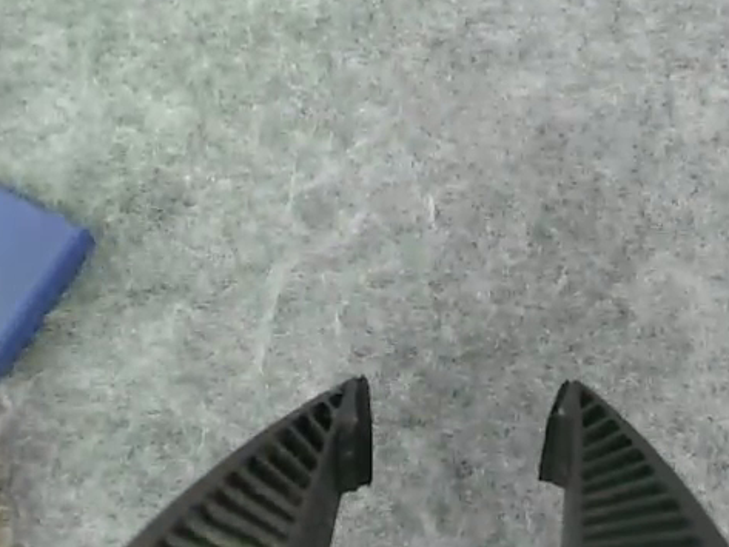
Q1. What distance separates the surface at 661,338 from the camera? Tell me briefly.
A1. 19 cm from the camera.

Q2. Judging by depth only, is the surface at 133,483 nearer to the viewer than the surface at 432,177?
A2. yes

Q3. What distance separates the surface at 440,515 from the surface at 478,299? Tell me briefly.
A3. approx 6 cm

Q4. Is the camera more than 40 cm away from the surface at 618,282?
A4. no

